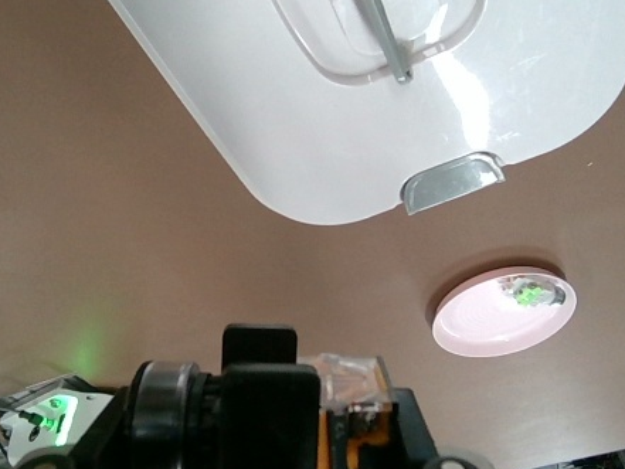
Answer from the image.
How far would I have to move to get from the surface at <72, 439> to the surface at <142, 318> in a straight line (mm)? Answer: 253 millimeters
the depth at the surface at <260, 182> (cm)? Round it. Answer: 34 centimeters
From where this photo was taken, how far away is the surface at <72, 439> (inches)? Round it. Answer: 31 inches
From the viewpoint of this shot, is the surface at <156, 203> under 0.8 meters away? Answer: Yep
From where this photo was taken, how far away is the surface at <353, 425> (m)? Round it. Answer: 0.13 meters
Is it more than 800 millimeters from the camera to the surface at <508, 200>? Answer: Nope
